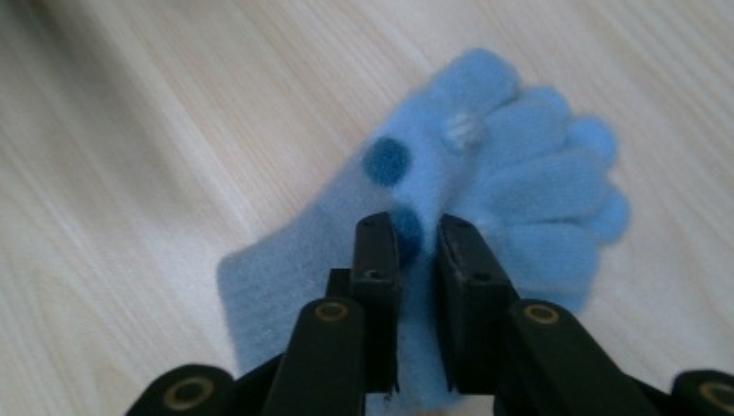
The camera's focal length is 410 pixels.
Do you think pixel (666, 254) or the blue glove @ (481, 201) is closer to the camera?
The blue glove @ (481, 201)
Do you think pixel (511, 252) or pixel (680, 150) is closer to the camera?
Pixel (511, 252)
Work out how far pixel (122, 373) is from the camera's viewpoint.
14.3 cm
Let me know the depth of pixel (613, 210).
13.4 cm
